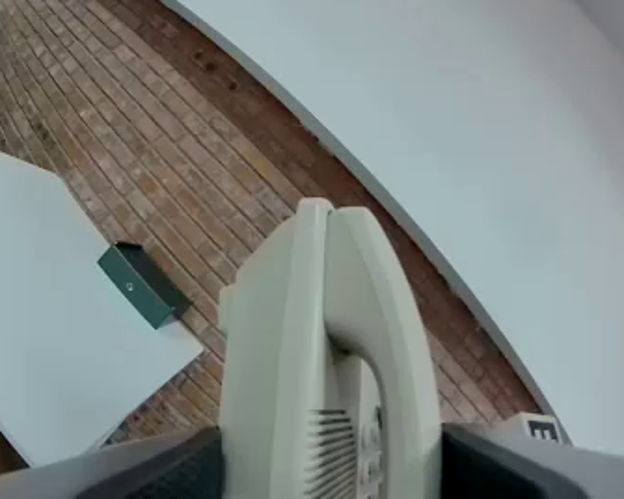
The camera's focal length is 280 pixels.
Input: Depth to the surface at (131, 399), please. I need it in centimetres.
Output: About 43.1 centimetres.
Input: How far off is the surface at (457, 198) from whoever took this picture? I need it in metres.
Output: Roughly 0.721 metres.
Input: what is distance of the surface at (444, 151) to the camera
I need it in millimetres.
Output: Its depth is about 729 millimetres.
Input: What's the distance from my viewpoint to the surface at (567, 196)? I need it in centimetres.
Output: The depth is 72.1 centimetres.
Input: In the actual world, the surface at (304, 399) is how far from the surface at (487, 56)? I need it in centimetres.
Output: My estimate is 113.1 centimetres.
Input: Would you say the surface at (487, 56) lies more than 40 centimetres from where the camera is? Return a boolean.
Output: True
